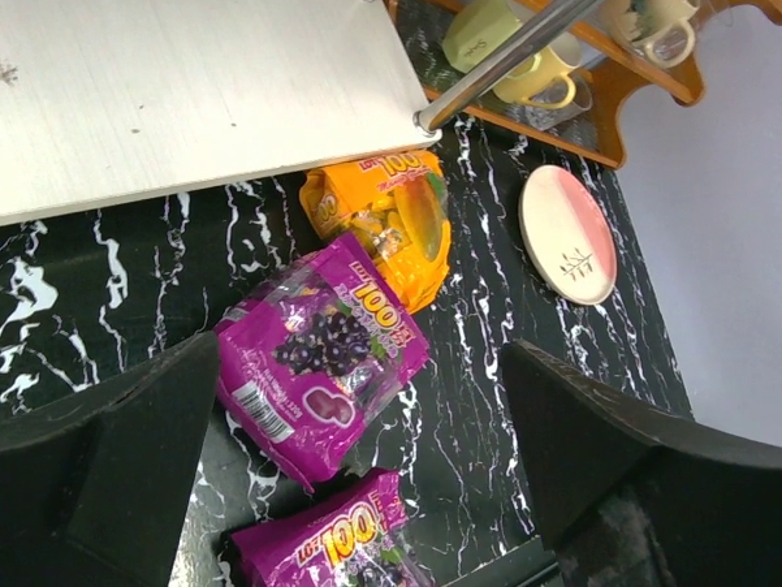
I need the approach-axis distance from the fingertips to the purple candy bag seen at (319, 349). Measure in centimeters. No need to be exact. Write numbers in words.
Twelve centimetres
What advance is still needed to bring the fingertips level with the orange bag seen at (385, 199)? Measure in centimeters. No need to be exact. Write numbers in words.
Twenty-six centimetres
Must the jaws be moved left so they line up with the orange bag seen at (385, 199)? Answer yes or no.
No
